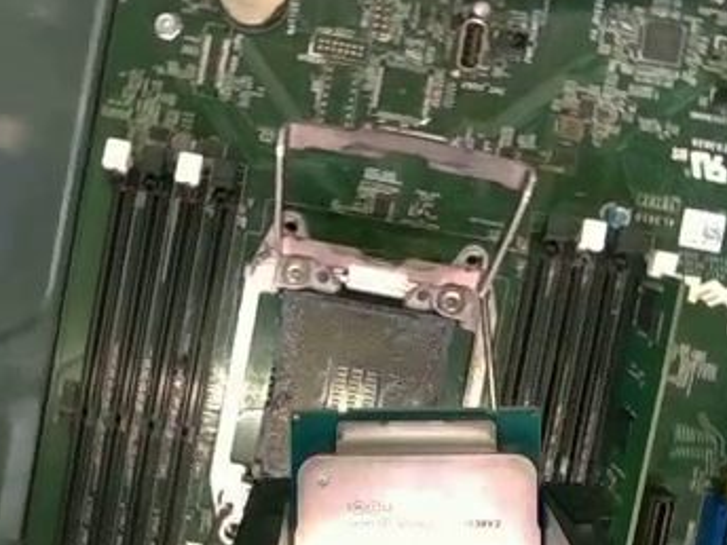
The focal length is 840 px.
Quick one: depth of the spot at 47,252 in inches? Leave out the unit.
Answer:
9.5
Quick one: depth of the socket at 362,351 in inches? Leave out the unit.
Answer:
10.0
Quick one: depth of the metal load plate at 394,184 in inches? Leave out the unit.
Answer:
9.9
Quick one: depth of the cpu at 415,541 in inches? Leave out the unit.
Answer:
6.0
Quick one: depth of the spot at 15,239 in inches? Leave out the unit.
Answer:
8.5
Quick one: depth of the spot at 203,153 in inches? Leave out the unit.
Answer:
9.8
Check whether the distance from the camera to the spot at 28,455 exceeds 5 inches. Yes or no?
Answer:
Yes.
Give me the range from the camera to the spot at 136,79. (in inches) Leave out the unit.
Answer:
9.8
